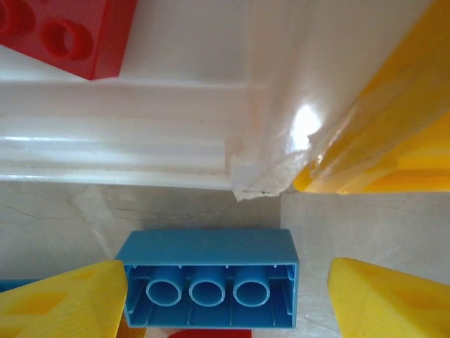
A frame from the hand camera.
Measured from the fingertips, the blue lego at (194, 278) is 1.2 centimeters away.
